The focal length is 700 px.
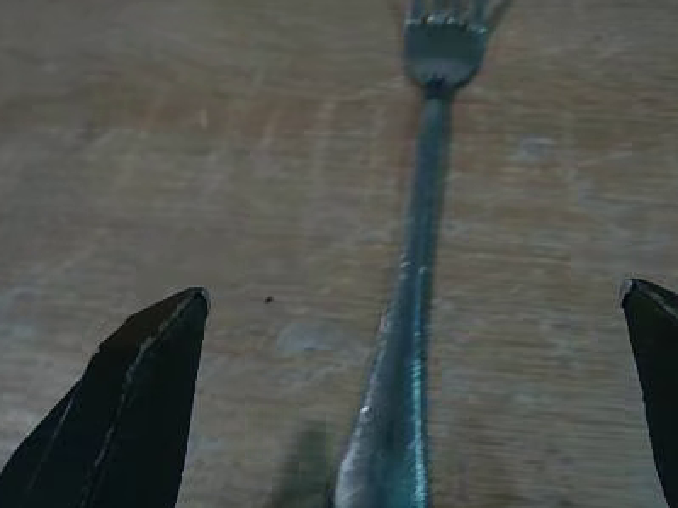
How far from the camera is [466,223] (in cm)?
17.3

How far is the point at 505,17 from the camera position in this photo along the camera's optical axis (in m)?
0.218

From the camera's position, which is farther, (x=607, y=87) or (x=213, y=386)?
(x=607, y=87)

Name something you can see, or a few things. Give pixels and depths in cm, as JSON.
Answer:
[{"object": "fork", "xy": [413, 303], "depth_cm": 16.1}]

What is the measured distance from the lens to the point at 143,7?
8.90 inches

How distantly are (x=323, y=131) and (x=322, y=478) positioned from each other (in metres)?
0.094

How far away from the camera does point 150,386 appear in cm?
8.4

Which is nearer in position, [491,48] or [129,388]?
[129,388]

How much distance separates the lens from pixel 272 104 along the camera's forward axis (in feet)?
0.651

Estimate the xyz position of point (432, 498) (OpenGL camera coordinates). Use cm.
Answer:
(1.8, -4.8, -13.7)

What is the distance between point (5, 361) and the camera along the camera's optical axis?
6.17 inches

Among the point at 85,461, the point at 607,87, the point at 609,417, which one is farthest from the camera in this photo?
the point at 607,87

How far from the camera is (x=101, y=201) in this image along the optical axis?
0.181 metres

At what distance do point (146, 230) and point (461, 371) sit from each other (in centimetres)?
8.5

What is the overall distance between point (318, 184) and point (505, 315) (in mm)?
59

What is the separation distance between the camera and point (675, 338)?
0.090 metres

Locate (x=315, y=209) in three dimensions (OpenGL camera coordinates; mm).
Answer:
(-6, 11, -177)

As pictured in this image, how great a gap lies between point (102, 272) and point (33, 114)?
0.206 feet
